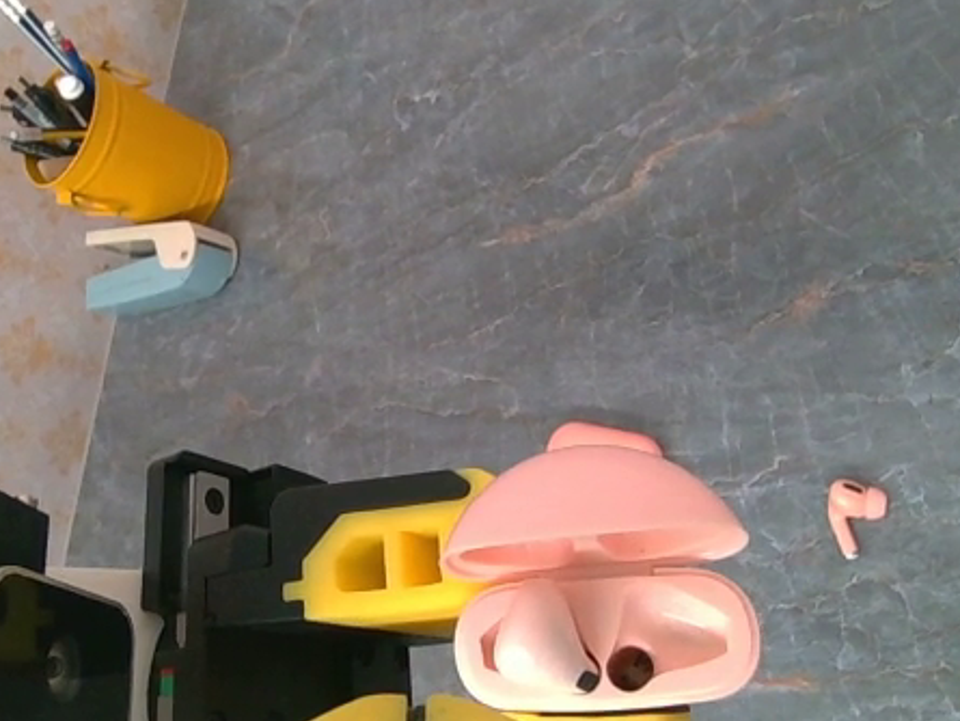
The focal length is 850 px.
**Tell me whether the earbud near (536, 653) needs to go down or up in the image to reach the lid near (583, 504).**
up

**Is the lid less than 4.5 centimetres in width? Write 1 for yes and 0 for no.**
1

